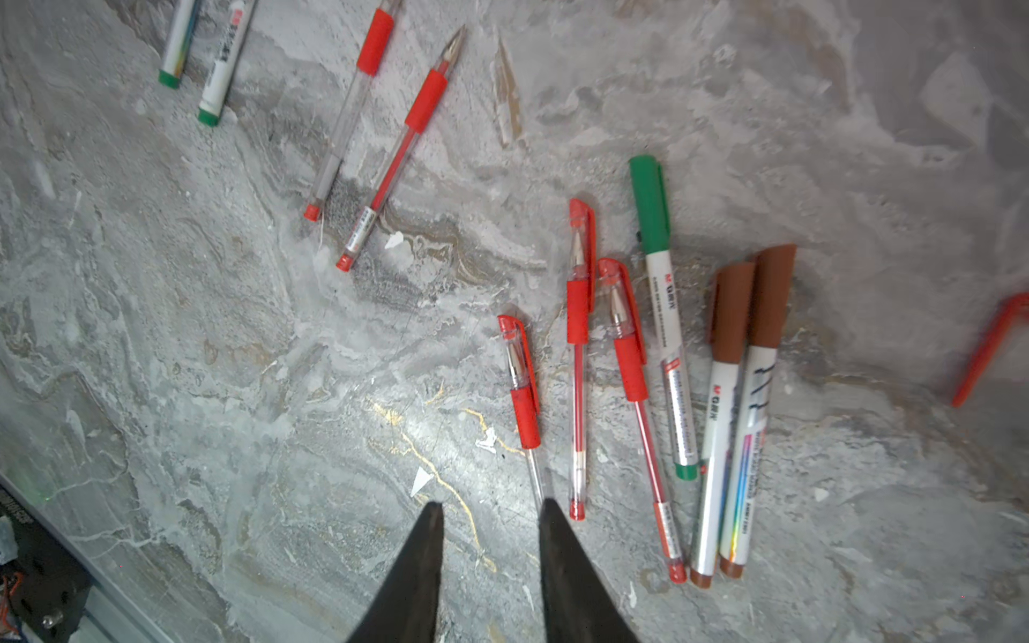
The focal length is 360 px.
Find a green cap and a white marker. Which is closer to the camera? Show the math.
Green cap: pixel (648, 177), depth ~ 16.2 cm
White marker: pixel (216, 88), depth ~ 22.3 cm
Comparison: 16.2 < 22.3
Closer: green cap
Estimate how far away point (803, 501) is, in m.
0.16
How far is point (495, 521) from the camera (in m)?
0.20
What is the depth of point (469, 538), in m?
0.20
